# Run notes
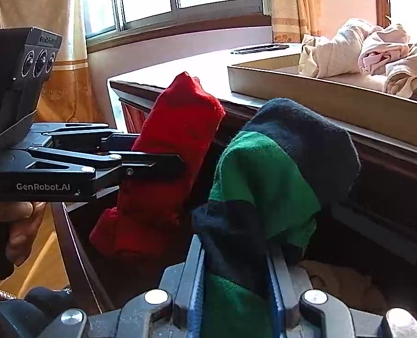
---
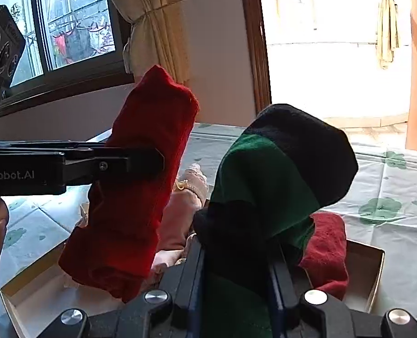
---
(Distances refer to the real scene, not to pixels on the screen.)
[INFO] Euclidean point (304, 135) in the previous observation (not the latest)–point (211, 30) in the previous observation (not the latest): 1.518 m
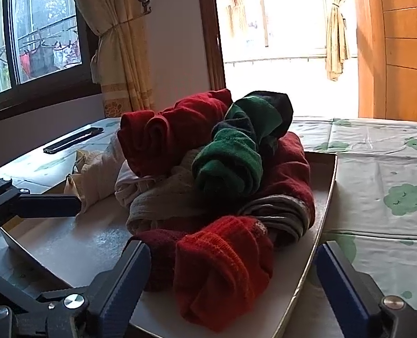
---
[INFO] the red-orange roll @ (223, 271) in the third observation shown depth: 0.138 m
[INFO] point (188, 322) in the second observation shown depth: 0.072 m
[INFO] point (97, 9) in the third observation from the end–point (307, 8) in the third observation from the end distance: 1.782 m
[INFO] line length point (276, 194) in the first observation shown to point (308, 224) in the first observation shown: 0.021 m
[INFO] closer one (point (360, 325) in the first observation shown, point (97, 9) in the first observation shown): point (360, 325) in the first observation shown
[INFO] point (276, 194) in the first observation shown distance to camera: 0.103 m
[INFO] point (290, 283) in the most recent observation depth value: 0.173 m
